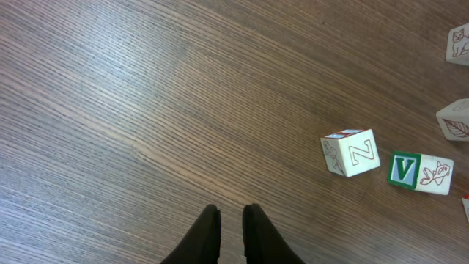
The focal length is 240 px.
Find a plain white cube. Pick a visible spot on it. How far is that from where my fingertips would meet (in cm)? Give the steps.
Where the fingertips would meet: at (232, 217), depth: about 9.5 cm
Plain white cube: at (349, 146), depth: about 18.0 cm
Forward = object depth - fingertip depth = 18.0 - 9.5 = 8.5 cm
Right of the fingertips: about 8.8 cm
Down from the fingertips: about -2.3 cm
Straight-line distance = sqrt(forward^2 + right^2 + down^2) = sqrt(8.5^2 + 8.8^2 + (-2.3)^2) = 12.4 cm
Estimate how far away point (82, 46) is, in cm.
18.3
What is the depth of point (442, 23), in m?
0.22
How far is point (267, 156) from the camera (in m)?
0.20
